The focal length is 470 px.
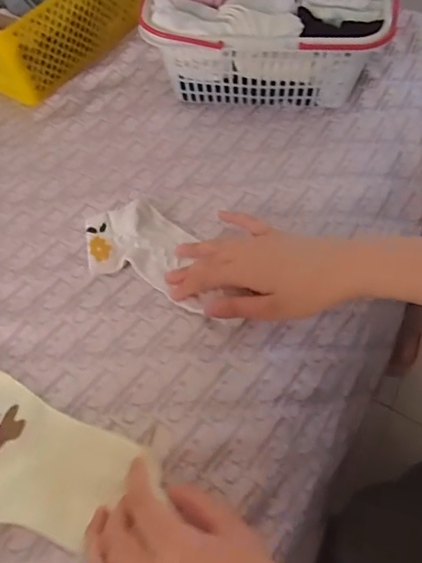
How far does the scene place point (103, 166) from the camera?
533 millimetres

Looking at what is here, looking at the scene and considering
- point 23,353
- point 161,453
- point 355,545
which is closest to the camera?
point 161,453

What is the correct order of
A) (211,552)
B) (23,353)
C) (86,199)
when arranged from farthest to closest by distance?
(86,199) > (23,353) > (211,552)

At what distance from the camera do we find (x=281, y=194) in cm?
50.0

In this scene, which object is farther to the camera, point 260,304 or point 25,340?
point 25,340

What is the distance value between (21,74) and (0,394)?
0.38 m

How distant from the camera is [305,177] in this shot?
1.669ft

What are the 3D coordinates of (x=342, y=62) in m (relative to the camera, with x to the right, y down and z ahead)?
(0.142, -0.236, 0.479)

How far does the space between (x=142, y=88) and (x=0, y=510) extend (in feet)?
1.55

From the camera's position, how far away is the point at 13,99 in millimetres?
599

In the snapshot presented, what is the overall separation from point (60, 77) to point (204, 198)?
0.29 meters

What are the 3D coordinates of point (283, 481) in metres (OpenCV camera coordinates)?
(0.060, 0.161, 0.428)

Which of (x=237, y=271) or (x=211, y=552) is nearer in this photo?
(x=211, y=552)

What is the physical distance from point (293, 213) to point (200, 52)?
0.21 meters

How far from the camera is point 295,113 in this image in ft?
1.81

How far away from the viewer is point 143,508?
33.5 cm

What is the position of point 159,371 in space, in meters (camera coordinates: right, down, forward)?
(-0.045, 0.074, 0.422)

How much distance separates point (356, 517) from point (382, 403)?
0.905ft

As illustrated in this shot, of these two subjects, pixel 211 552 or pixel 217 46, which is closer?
pixel 211 552

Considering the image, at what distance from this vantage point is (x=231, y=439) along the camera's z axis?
40.5cm

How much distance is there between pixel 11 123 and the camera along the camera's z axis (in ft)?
1.88

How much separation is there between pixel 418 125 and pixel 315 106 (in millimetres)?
124

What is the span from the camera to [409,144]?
54.3 centimetres
